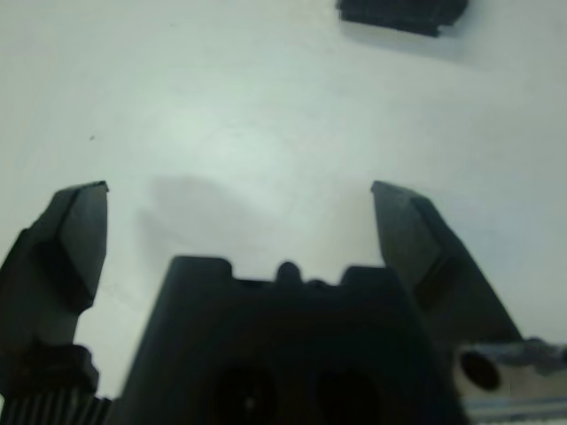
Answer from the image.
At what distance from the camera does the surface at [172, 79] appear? 13.0 centimetres from the camera.
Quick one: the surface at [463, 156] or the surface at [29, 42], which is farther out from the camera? The surface at [29, 42] lies farther out.
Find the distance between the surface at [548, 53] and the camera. Approximately 11.7 centimetres.
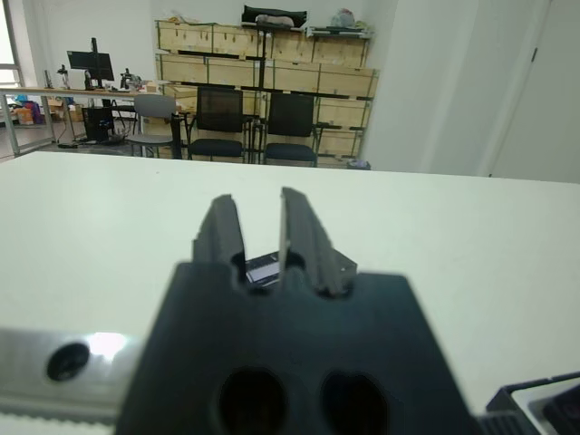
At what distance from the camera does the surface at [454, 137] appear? 220.9 centimetres from the camera.
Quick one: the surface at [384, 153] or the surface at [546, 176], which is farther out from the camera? The surface at [384, 153] lies farther out.
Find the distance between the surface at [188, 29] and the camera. Approximately 245.6 centimetres.
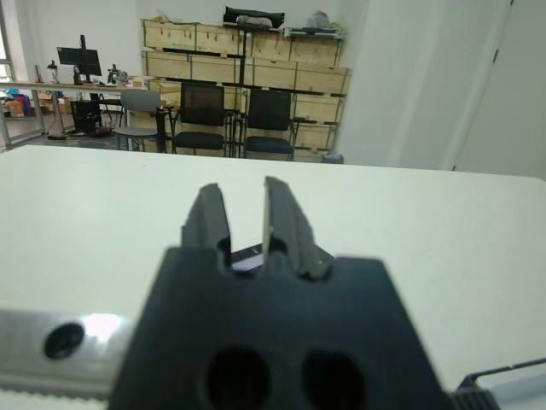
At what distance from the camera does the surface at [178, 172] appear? 48.8 centimetres from the camera.
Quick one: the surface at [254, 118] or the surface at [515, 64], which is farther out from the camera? The surface at [254, 118] lies farther out.
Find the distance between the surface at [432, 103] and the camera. Approximately 212.4 centimetres.
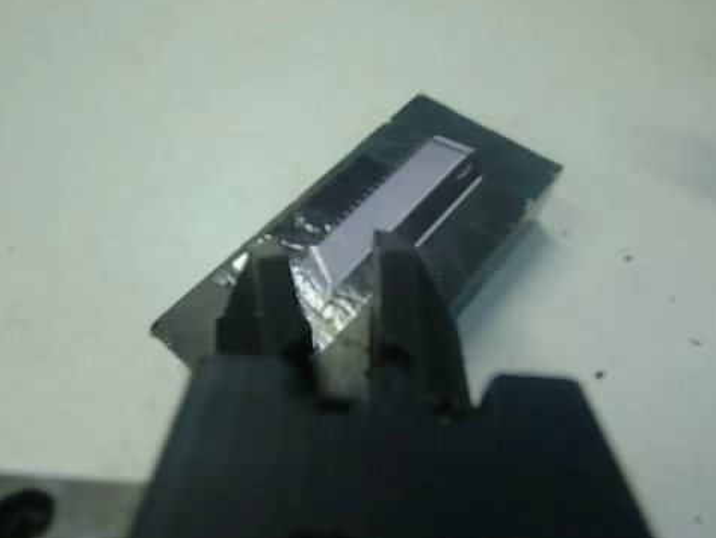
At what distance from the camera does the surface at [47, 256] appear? 13.3 centimetres from the camera.
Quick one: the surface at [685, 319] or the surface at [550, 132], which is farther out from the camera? The surface at [550, 132] lies farther out.
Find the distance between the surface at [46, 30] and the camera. Approximately 18.5 centimetres.
